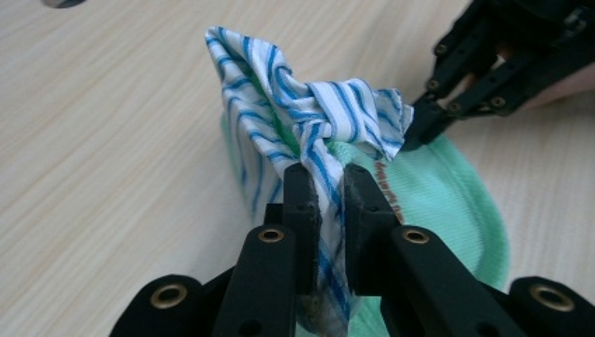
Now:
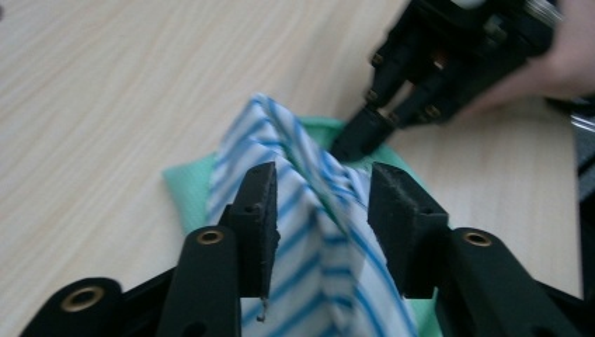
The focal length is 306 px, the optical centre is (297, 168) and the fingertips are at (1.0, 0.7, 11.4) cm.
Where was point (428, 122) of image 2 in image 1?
[491, 113]
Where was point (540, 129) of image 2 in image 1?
out of view
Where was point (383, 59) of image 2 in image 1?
[447, 49]
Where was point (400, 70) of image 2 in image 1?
[465, 61]
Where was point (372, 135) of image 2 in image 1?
[431, 125]
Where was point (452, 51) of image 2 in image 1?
[524, 43]
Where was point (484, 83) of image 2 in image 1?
[558, 75]
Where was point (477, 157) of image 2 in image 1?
[534, 150]
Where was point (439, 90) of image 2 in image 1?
[506, 81]
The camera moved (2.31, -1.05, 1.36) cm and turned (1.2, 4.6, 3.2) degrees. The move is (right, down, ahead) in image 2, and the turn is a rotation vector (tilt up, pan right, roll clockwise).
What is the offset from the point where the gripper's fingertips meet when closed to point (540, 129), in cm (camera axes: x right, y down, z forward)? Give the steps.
In image 1: out of view, so can't triangulate
Depth by eye ≈ 24.7 cm
Right of the camera ≈ 19.9 cm
Down from the camera ≈ -3.2 cm
Offset = (right, down, depth) - fingertips = (19.9, -3.2, 24.7) - (1.0, 0.7, 11.4) = (18.9, -3.9, 13.3) cm
Would closing now pinch that exact spot? no
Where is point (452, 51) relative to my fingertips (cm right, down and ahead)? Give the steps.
In image 1: (524, 43)
Lens distortion: small
Corrected for the turn = (524, 43) rotated by (-1.2, -4.6, -3.2) degrees = (480, 46)
Parallax in x = 480 - 452 = 28 px
Pixels from centre = 480 - 297 = 183 px
Depth = (focal length · move right - pixels from centre · move ahead) / parallax = (306 · 2.31 - 183 · 1.36) / 28 = (706.86 - 248.88) / 28 = 457.98 / 28 = 16.4 cm
Right of the camera ≈ 8.4 cm
Down from the camera ≈ -6.4 cm
Offset = (right, down, depth) - fingertips = (8.4, -6.4, 16.4) - (1.0, 0.7, 11.4) = (7.4, -7.1, 5.0) cm
Would closing now pinch that exact spot? no
